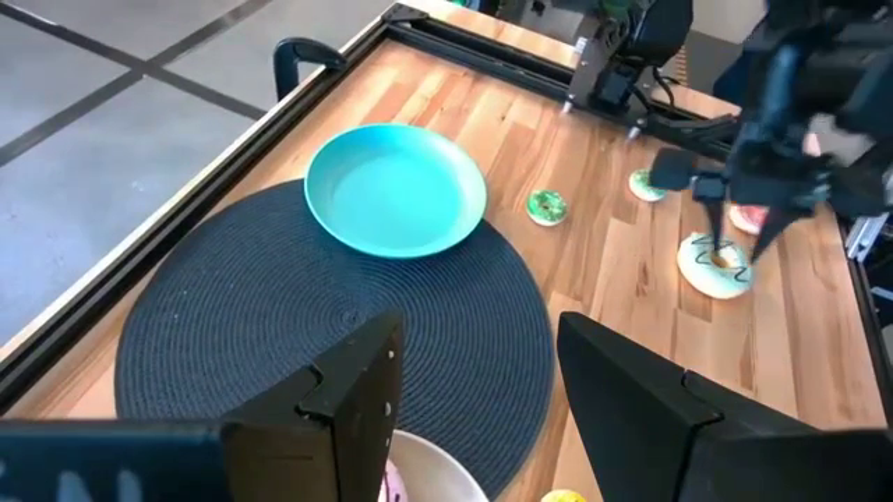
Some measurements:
1. In a left-right mirrored copy of this photo, which side shows the cream-frosted donut near (x=723, y=283), left or right?
left
2. With image x growing to the right, if the target is the cream-frosted donut near (x=723, y=283) and the gripper is at the small green donut near (x=547, y=207), is the error (target x minus gripper x) negative or positive?
positive
